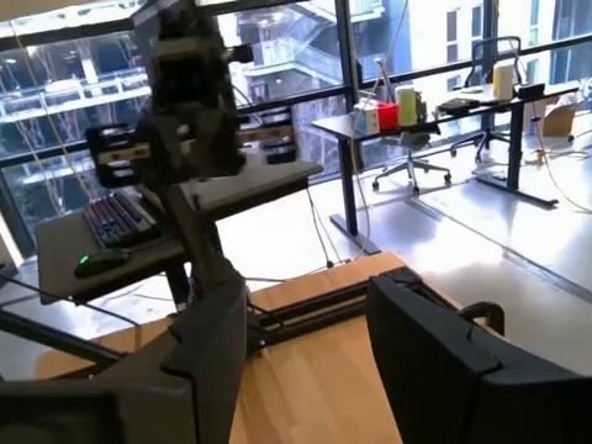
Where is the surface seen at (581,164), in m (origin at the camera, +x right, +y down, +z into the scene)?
(2.402, -0.484, 3.470)

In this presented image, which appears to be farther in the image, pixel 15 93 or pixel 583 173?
pixel 583 173

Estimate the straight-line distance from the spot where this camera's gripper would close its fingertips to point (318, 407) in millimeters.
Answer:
518

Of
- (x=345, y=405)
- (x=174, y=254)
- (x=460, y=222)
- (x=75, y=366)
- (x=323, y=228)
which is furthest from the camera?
(x=323, y=228)

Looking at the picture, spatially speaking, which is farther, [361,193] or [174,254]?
[361,193]

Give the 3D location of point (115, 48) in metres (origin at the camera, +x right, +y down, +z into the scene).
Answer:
(-1.460, -1.400, 3.124)

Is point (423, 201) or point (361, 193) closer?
point (423, 201)

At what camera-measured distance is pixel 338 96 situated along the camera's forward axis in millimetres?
3793

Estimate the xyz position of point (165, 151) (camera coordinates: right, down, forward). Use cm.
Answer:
(-10.5, -5.7, 31.6)

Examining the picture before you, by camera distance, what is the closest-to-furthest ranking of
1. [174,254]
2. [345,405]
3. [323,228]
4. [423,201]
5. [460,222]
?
1. [345,405]
2. [174,254]
3. [460,222]
4. [323,228]
5. [423,201]

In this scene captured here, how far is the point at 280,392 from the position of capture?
600mm

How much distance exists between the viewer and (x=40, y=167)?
3.254 meters

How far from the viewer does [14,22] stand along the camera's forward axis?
9.441ft

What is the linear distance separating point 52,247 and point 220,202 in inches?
20.17

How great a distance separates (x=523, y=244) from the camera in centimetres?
249.3

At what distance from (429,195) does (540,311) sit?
1.620 metres

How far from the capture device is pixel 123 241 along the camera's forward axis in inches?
39.62

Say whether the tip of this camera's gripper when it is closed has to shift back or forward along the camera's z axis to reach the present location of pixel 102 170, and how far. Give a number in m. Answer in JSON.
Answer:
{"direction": "forward", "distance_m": 0.236}

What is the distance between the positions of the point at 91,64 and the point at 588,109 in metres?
5.401

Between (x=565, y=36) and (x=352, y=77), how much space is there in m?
2.567

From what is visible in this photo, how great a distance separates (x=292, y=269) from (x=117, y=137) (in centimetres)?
233.0

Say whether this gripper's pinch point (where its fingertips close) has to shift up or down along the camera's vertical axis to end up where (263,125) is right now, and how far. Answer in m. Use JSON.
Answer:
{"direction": "up", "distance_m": 0.105}

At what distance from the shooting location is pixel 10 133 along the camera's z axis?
122.46 inches

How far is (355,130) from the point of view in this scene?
245.2cm

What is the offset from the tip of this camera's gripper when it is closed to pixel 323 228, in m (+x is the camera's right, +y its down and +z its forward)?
(0.206, 0.033, 3.005)

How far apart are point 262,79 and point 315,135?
705 millimetres

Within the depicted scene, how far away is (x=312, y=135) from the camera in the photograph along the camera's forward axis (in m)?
3.769
